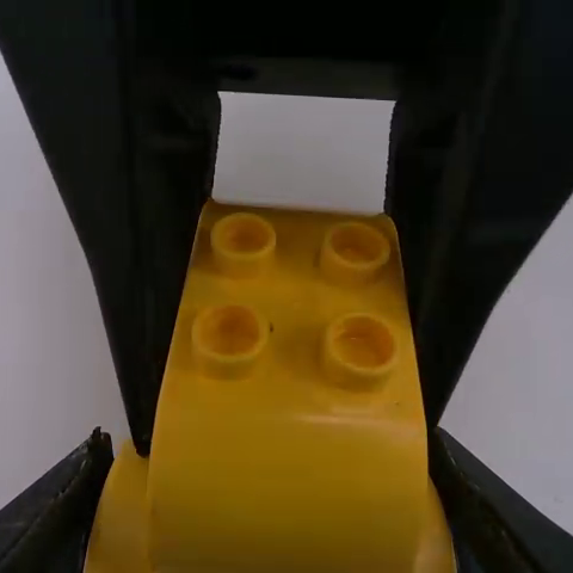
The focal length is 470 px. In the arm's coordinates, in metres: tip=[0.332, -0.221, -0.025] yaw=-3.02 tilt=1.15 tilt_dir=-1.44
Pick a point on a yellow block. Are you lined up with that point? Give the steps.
Yellow block: pixel (288, 466)
Going straight down, the gripper lands at: (248, 460)
Gap right in the picture ≈ 0.005 m
Gap up in the picture ≈ -0.015 m
Picture right, in the arm's axes = (cos(yaw), sin(yaw)) = (cos(-3.02), sin(-3.02)) = (-0.993, -0.121)
Picture up, in the arm's axes = (-sin(yaw), cos(yaw)) = (0.121, -0.993)
Move = gap right × picture right + gap up × picture up = 0.005 × (-0.993, -0.121) + (-0.015) × (0.121, -0.993) = (-0.007, 0.014) m
Goal = tip + move = (0.332, -0.221) + (-0.007, 0.014) = (0.325, -0.207) m
Distance to move = √((-0.007)² + 0.014²) = 0.016 m
Lined up (within 0.02 m)? 0.016 < 0.02, so yes
